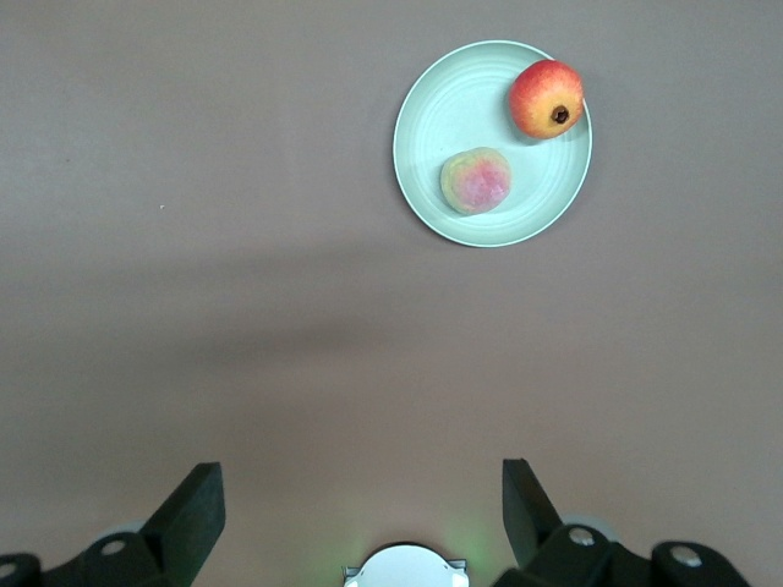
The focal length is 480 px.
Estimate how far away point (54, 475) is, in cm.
67.8
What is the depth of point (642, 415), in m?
0.644
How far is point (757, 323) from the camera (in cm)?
60.8
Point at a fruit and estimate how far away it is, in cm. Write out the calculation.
Location: (547, 94)
Edge pixels: (546, 60), (546, 138)
Span in the image = 138 - 60 = 78 px
Physical span: about 7.7 cm
Distance = focal length * physical span / span in the image = 480 * 7.7 / 78 = 47.4 cm
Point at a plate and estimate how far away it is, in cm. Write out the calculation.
Location: (455, 107)
Edge pixels: (432, 65), (547, 225)
Span in the image = sqrt((547 - 432)^2 + (225 - 65)^2) = 197 px
Physical span: about 22.4 cm
Distance = focal length * physical span / span in the image = 480 * 22.4 / 197 = 54.6 cm
